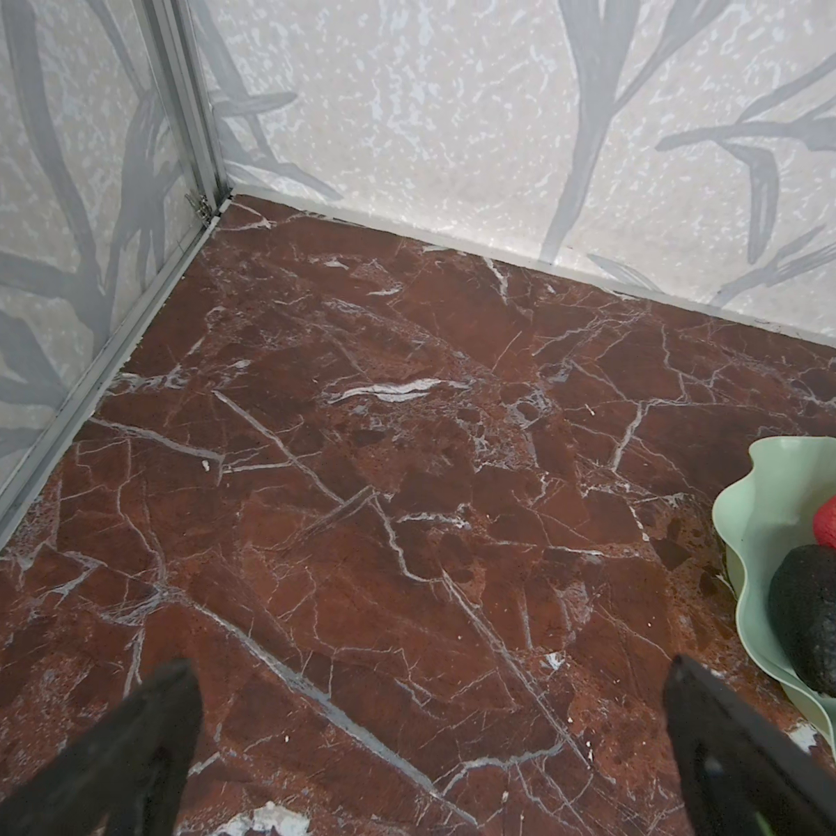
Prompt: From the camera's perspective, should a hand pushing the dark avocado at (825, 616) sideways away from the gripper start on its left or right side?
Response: left

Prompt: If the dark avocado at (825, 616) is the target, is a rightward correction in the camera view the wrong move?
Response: no

